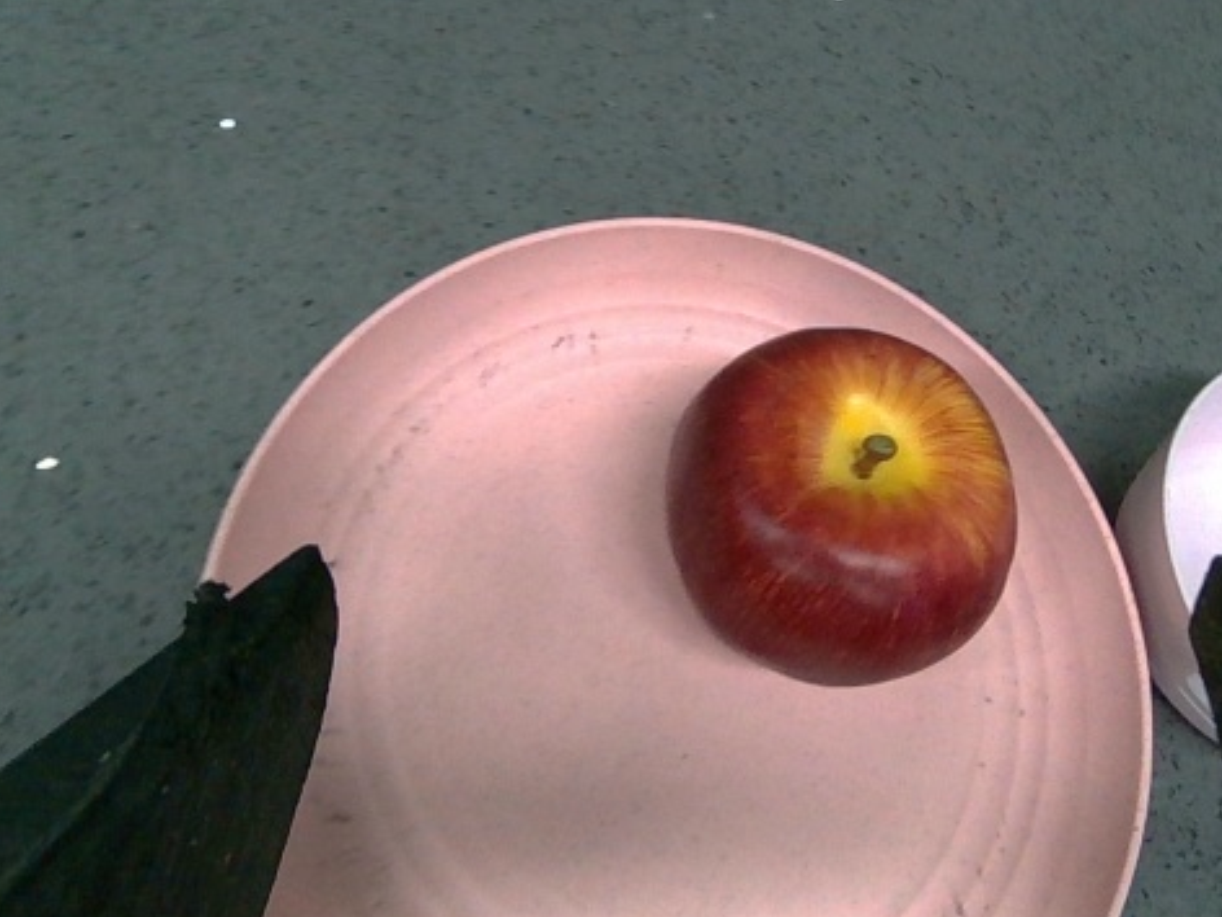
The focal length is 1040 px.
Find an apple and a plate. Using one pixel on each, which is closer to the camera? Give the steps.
Apple: pixel (845, 516), depth ~ 20.6 cm
Plate: pixel (568, 801), depth ~ 23.9 cm
Comparison: 20.6 < 23.9
Closer to the camera: apple
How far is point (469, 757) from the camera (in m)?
0.240
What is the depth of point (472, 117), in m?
0.326
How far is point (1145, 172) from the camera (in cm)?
36.7
